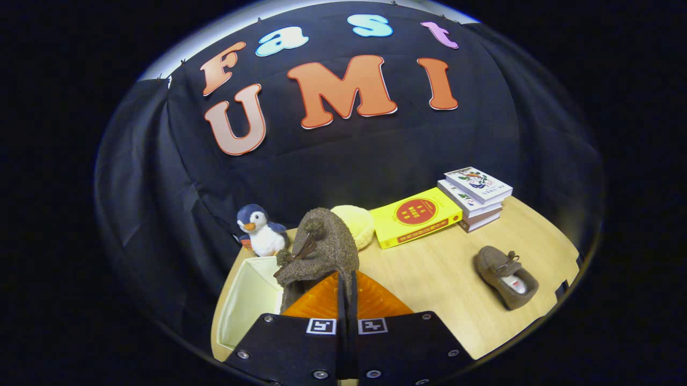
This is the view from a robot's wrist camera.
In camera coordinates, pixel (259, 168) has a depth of 66.5 centimetres.
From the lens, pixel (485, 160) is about 66.7 centimetres away.
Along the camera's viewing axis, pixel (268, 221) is 50.3 centimetres out.
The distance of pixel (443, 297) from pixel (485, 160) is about 77.9 centimetres.
